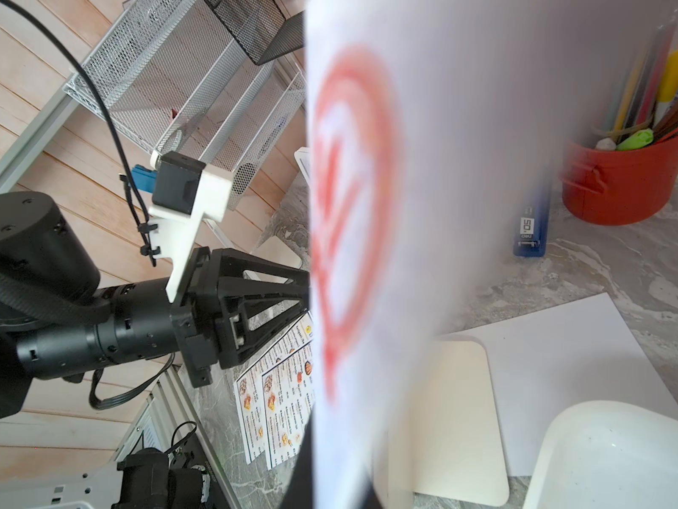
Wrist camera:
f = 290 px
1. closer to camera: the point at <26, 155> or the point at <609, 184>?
point at <609, 184>
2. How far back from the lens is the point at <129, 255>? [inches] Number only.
23.5
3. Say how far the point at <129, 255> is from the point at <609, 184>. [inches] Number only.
31.0
